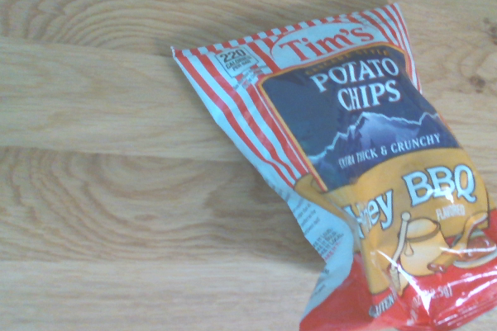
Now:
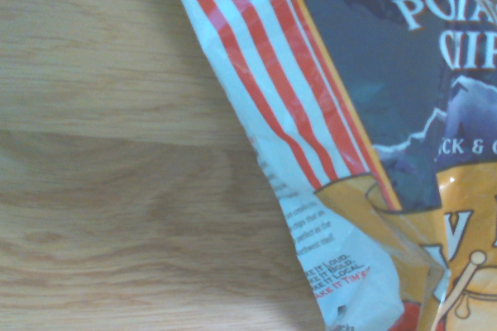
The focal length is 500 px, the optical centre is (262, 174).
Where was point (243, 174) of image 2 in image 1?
[262, 179]
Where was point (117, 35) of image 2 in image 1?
[184, 98]
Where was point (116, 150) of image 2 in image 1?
[184, 165]
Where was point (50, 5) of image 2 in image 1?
[147, 83]
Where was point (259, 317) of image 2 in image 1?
[276, 272]
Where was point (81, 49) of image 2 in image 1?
[164, 107]
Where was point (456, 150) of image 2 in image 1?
[374, 155]
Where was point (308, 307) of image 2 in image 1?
[309, 267]
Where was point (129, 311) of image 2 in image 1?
[194, 264]
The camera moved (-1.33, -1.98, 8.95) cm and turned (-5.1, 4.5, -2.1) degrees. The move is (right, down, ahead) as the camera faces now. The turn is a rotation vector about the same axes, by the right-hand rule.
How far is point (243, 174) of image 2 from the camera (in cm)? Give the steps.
Match in image 1: (262, 179)
Lens distortion: small
With the camera's turn undone = (262, 179) rotated by (5.1, -4.5, 2.1) degrees = (223, 134)
Parallax in y = 134 − 174 = -40 px
Pixels from centre = 134 − 174 = -40 px
Depth = (focal length × move down − pixels from centre × move ahead) / parallax = (500 × (-1.98) − (-40) × 8.95) / (-40) = (-990 − (-358)) / (-40) = -632 / (-40) = 15.8 cm
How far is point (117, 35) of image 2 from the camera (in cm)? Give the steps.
Match in image 1: (184, 98)
Lens distortion: small
With the camera's turn undone = (184, 98) rotated by (5.1, -4.5, 2.1) degrees = (145, 46)
Parallax in x = 145 − 117 = 28 px
Pixels from centre = 145 − 262 = -117 px
Depth = (focal length × move right − pixels from centre × move ahead) / parallax = (500 × (-1.33) − (-117) × 8.95) / 28 = (-665 − (-1047.15)) / 28 = 382.15 / 28 = 13.6 cm
